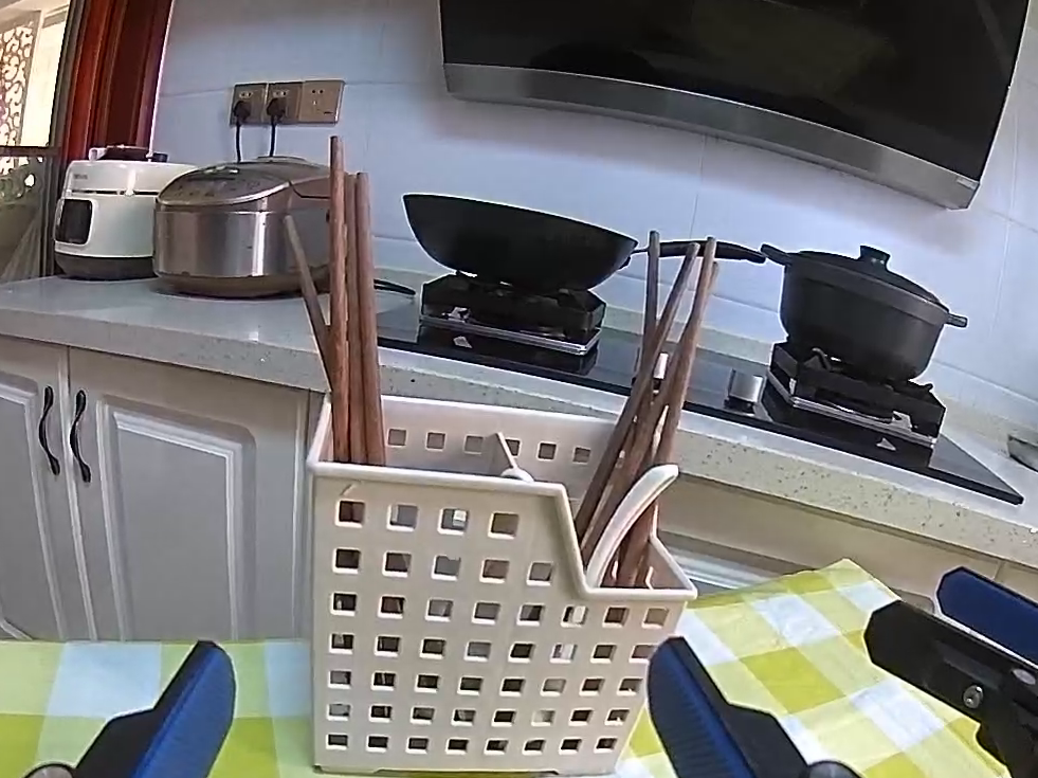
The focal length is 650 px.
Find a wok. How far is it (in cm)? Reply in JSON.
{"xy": [535, 252], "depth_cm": 71.0}
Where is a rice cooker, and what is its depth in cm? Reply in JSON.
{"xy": [106, 213], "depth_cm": 95.7}
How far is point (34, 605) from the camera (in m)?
0.975
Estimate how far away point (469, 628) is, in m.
0.234
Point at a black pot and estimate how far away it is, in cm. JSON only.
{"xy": [847, 309], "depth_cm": 63.2}
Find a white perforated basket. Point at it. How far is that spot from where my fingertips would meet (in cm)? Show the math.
Where the fingertips would meet: pixel (441, 653), depth ≈ 13.1 cm
White perforated basket: pixel (465, 644), depth ≈ 23.7 cm
Forward = object depth - fingertip depth = 23.7 - 13.1 = 10.6 cm
Right of the fingertips ≈ 0.9 cm
Down from the fingertips ≈ 2.4 cm
Straight-line distance = √(forward² + right² + down²) = √(10.6² + 0.9² + 2.4²) = 10.9 cm
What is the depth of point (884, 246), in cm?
87.5
